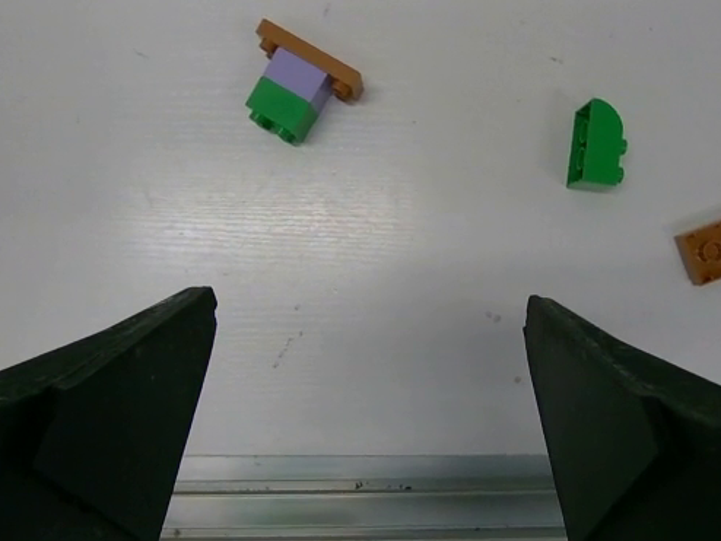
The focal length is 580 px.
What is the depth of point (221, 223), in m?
0.346
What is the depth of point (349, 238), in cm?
34.5
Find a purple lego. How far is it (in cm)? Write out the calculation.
Location: (291, 72)
Opposite edges: (272, 58), (328, 97)
Size in pixels = sqrt((328 - 272)**2 + (97 - 58)**2) = 68 px
Real size ~ 3.8 cm
Depth = focal length * real size / size in pixels = 580 * 3.8 / 68 = 32.4 cm
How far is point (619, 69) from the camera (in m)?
0.347
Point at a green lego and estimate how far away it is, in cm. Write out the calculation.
Location: (599, 145)
Opposite edges: (594, 188), (604, 101)
Size in pixels = sqrt((604 - 594)**2 + (188 - 101)**2) = 88 px
Real size ~ 4.8 cm
Depth = focal length * real size / size in pixels = 580 * 4.8 / 88 = 31.6 cm
